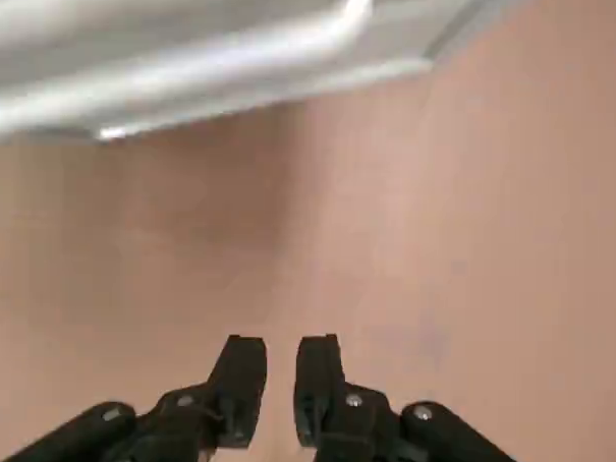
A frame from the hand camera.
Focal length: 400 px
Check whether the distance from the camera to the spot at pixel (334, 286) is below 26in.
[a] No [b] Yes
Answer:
[b] Yes
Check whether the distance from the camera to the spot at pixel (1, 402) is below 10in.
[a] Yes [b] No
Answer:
[b] No
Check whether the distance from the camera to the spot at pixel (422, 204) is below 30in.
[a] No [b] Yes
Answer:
[b] Yes
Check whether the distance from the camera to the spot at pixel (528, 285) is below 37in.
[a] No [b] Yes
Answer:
[b] Yes
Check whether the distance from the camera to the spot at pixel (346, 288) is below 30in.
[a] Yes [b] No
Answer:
[a] Yes
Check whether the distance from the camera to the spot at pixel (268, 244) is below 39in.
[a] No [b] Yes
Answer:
[b] Yes
